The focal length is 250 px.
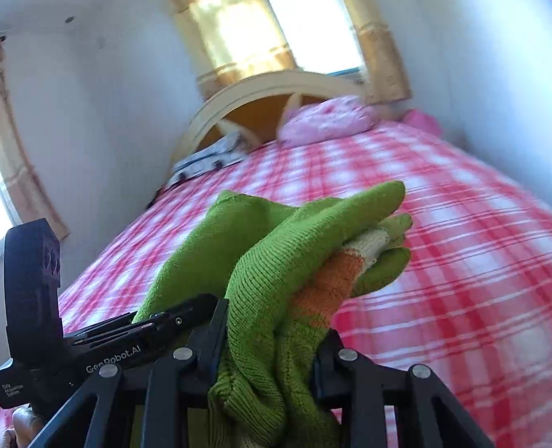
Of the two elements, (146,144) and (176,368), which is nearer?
(176,368)

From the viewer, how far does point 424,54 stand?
1.420m

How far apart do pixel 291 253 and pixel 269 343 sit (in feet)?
0.126

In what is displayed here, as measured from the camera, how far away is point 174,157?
6.590 ft

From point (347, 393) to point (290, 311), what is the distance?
0.137 ft

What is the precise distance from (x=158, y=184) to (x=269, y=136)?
1137 mm

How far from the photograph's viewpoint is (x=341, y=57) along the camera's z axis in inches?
64.05

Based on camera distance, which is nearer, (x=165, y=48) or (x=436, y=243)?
(x=436, y=243)

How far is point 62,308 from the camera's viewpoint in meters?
0.577

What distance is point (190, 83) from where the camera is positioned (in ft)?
5.736

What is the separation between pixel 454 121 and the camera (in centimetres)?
161.9

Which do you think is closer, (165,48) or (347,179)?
(347,179)

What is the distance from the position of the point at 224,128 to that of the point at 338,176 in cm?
138.0

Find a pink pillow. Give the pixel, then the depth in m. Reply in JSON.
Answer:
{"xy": [330, 118], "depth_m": 1.354}

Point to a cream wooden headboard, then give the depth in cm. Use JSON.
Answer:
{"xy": [260, 94], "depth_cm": 169.0}

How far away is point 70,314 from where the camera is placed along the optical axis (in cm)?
52.6

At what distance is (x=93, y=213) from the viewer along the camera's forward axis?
1.634 meters

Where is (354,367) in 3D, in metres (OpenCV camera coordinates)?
(0.027, 0.046, 0.070)

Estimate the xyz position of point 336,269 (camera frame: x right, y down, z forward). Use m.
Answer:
(0.027, 0.020, 0.108)
